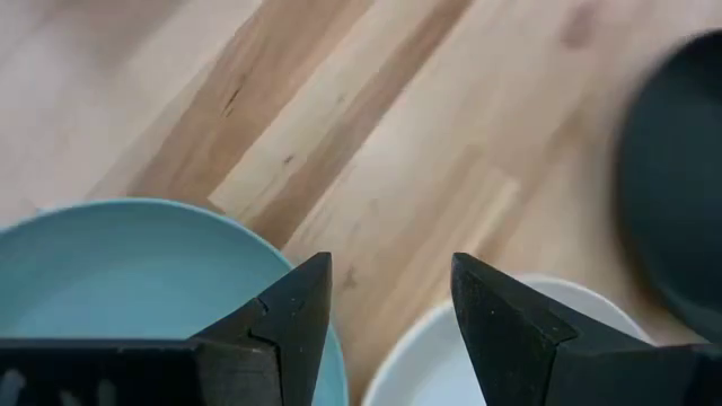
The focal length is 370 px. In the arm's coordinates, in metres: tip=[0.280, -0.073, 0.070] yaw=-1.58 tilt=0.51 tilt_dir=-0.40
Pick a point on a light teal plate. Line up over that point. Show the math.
Light teal plate: pixel (124, 276)
Spot straight below the gripper: (348, 260)
Error right in the picture ≈ -0.110 m
Error up in the picture ≈ -0.008 m
Picture right, in the arm's axes = (cos(yaw), sin(yaw)) = (cos(-1.58), sin(-1.58)) = (-0.009, -1.000)
Picture up, in the arm's axes = (-sin(yaw), cos(yaw)) = (1.000, -0.009)
Move = error right × picture right + error up × picture up = -0.110 × (-0.009, -1.000) + (-0.008) × (1.000, -0.009) = (-0.007, 0.110) m
Target = tip + move = (0.280, -0.073) + (-0.007, 0.110) = (0.273, 0.037) m
Distance to move = √((-0.007)² + 0.110²) = 0.110 m
Already lined up (within 0.02 m)? 0.110 ≥ 0.02, so no
